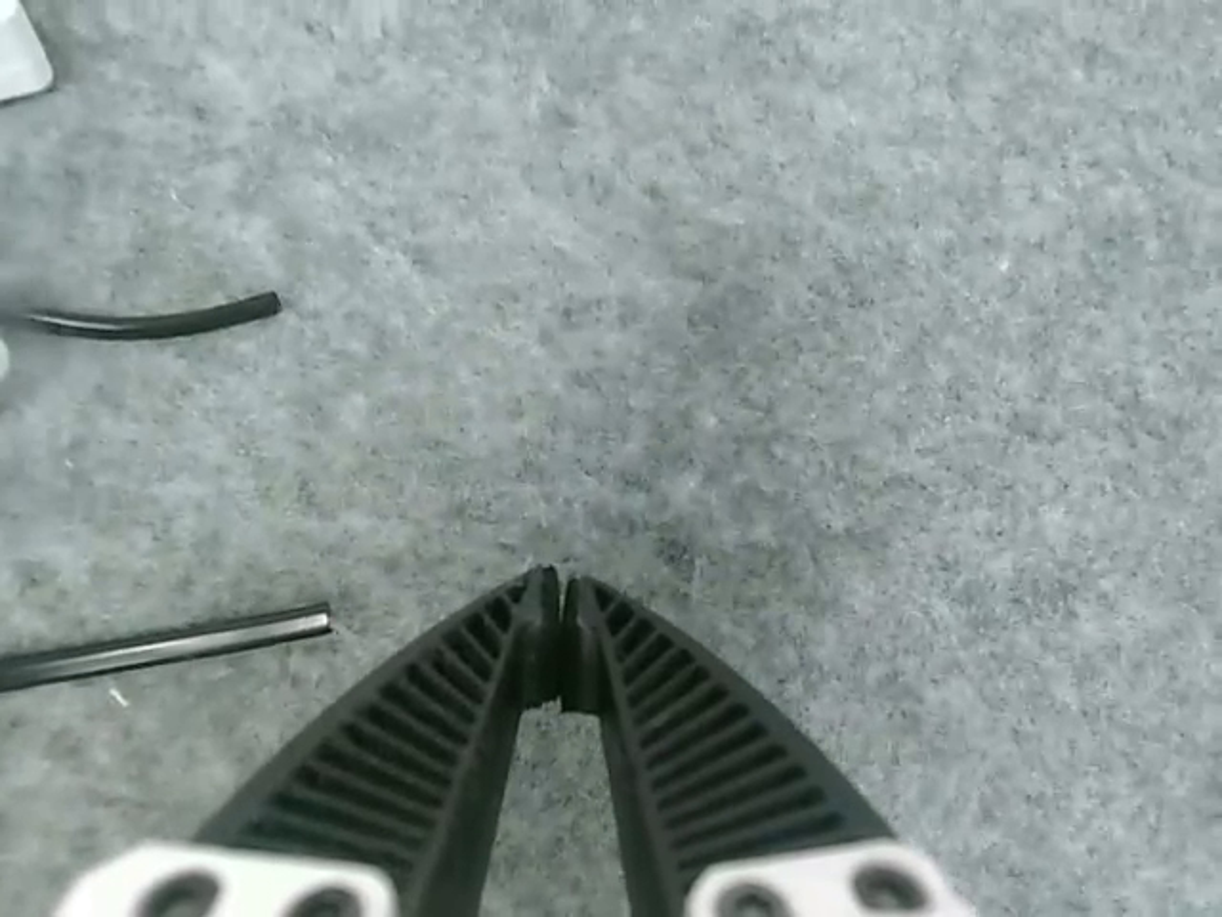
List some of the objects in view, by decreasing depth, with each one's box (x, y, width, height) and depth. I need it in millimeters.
1. black tube: [10, 292, 273, 48], 163 mm
2. black tube: [0, 604, 330, 89], 144 mm

